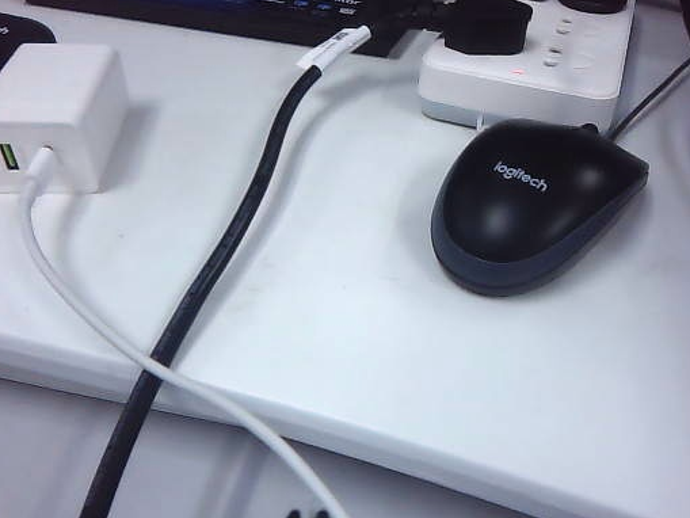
point (682, 303) distance from lens (centimeters)	22.3
point (87, 18) → point (368, 372) length (centimeters)	29.8
camera range to point (673, 223) (centimeters)	25.8
distance to point (487, 77) minus distance to point (368, 372) (centimeters)	9.3
lens-to-point (286, 205) distance (centimeters)	25.4
proximity winner point (87, 18) vs point (52, 143)	point (52, 143)
